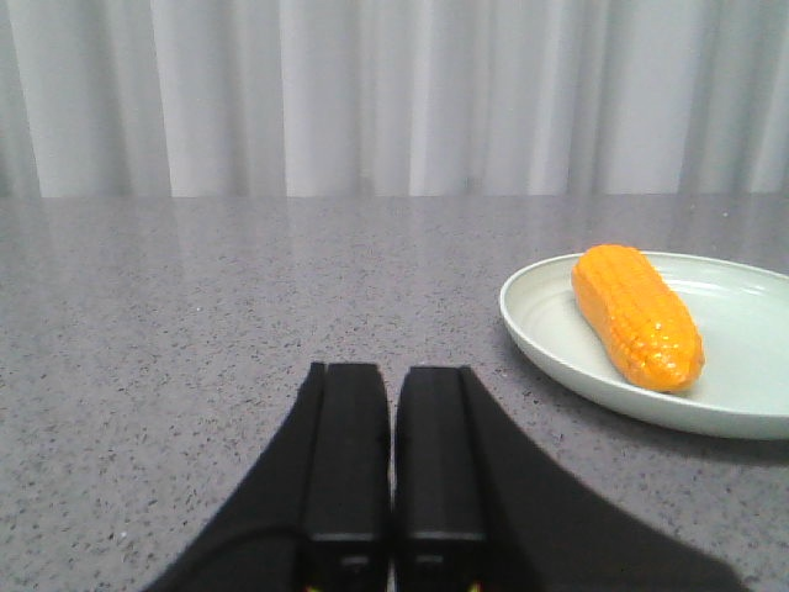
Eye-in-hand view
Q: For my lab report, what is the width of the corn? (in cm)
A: 4.5 centimetres.
